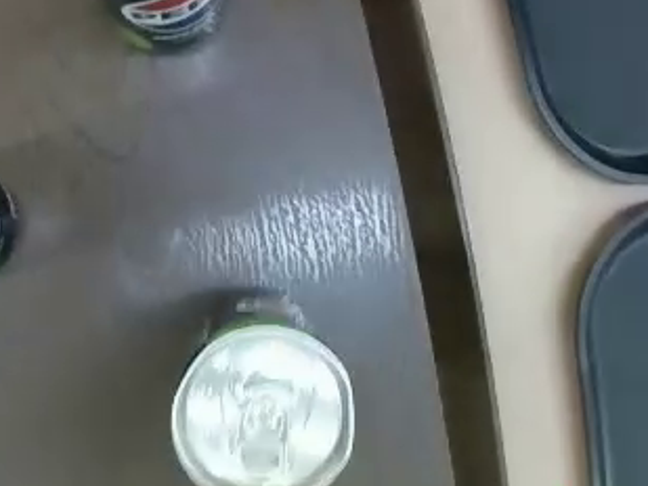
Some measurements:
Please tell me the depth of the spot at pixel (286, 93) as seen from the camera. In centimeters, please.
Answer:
32.1
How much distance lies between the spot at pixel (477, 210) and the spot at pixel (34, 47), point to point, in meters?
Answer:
0.207
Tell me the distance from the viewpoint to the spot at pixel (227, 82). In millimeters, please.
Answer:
318
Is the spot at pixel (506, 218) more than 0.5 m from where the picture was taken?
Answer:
No
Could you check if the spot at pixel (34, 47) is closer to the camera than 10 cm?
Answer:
No
